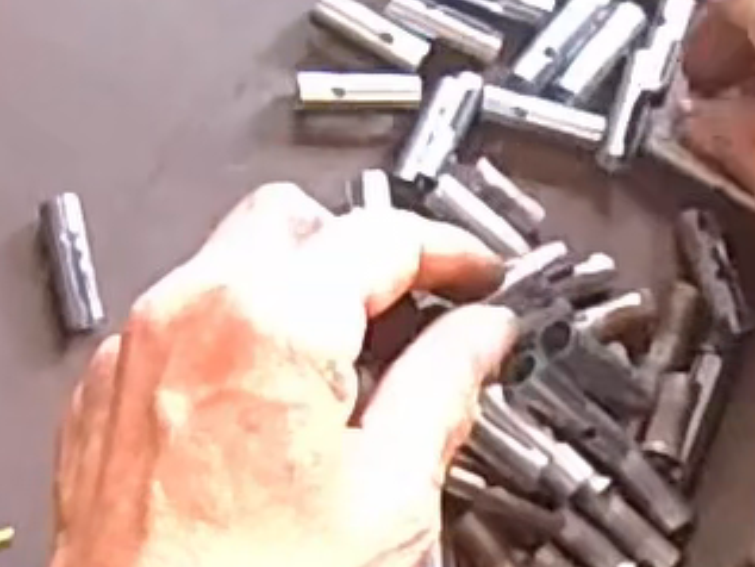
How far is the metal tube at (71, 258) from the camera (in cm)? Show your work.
Edges: (54, 195), (84, 340)
True span ≈ 4.2 cm
Apparent span = √((84 - 54)² + (340 - 195)²) = 148 px
Focal length ≈ 1350 px
Distance = focal length × true span / apparent span = 1350 × 4.2 / 148 = 38.3 cm
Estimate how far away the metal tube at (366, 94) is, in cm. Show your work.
Edges: (294, 91), (422, 91)
True span ≈ 3.8 cm
Apparent span = 422 - 294 = 128 px
Distance = focal length × true span / apparent span = 1350 × 3.8 / 128 = 40.1 cm
